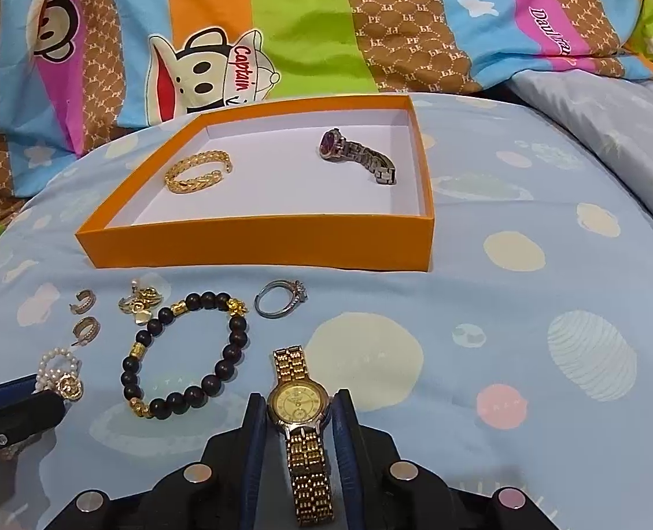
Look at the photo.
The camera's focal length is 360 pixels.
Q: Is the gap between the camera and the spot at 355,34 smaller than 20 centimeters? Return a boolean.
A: false
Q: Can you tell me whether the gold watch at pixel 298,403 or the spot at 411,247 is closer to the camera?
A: Looks like the gold watch at pixel 298,403.
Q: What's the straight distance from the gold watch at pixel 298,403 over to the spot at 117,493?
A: They're about 8.2 centimeters apart.
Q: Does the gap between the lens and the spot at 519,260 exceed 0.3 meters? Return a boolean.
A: false
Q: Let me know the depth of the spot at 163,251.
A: Roughly 18.3 centimeters from the viewpoint.
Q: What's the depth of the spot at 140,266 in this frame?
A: Roughly 19.5 centimeters from the viewpoint.
